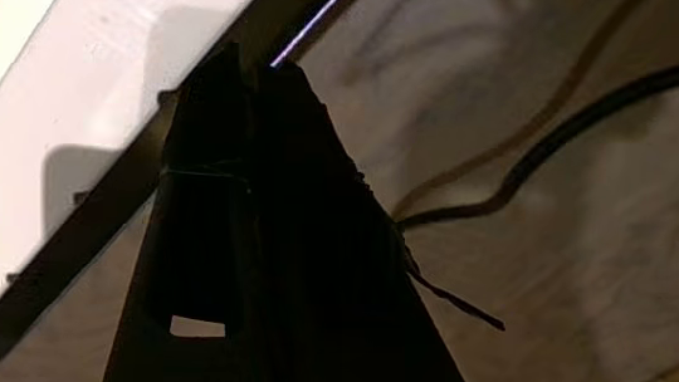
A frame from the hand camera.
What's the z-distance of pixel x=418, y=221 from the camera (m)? 0.605 metres.
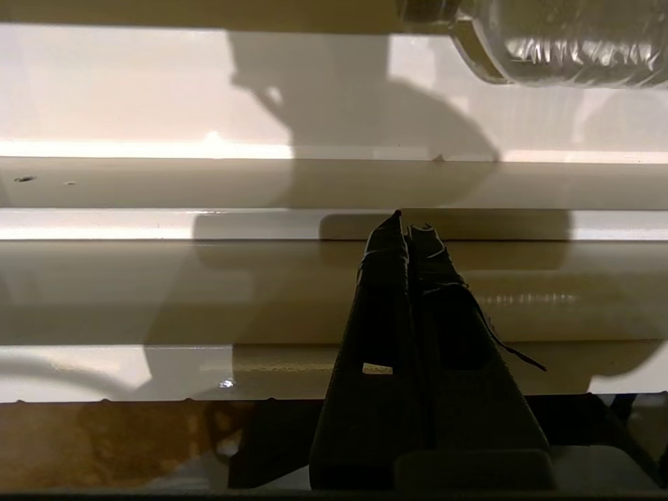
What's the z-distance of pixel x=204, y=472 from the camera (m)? 0.731 metres.
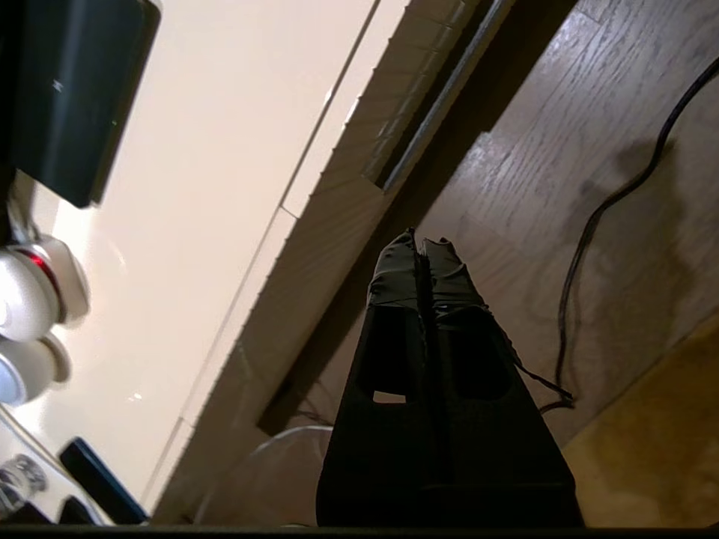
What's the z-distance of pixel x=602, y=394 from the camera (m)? 0.755 metres.
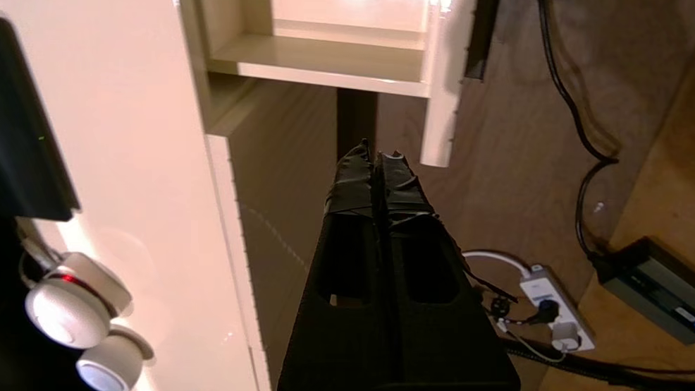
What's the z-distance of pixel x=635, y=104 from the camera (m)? 0.660 metres.
